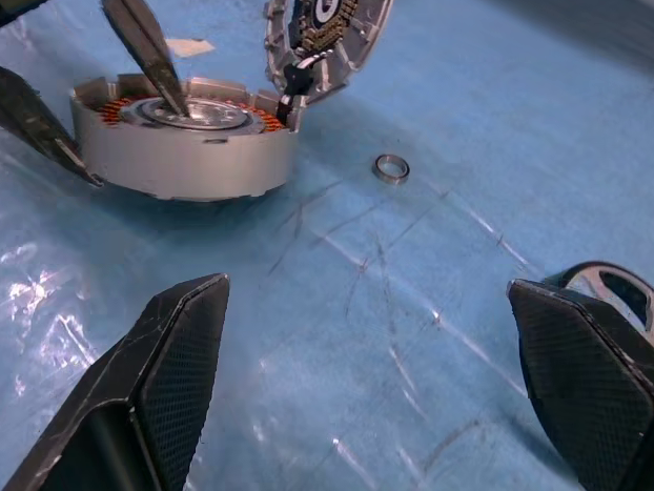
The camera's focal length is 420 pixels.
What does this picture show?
It shows an opened, motor-like round device and a few loose parts on a blue surface, seen from between dark gripper fingers.
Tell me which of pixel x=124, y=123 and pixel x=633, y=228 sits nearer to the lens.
Pixel x=124, y=123
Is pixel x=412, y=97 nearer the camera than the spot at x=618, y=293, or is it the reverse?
The spot at x=618, y=293
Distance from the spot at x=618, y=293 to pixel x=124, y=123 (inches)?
8.3 inches
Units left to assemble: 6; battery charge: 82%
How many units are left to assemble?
6 units
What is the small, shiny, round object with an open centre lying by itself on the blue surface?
It is a small metal ring.
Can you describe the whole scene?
A grey round housing with copper-coloured windings sits on a scuffed, shiny blue surface, with another gripper's dark fingers reaching into and beside it. A matching round part is tilted up next to it, and a small metal ring lies nearby. Two dark textured gripper fingers fill the lower corners, with part of another round piece showing behind the right one.
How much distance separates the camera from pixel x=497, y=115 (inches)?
11.2 inches
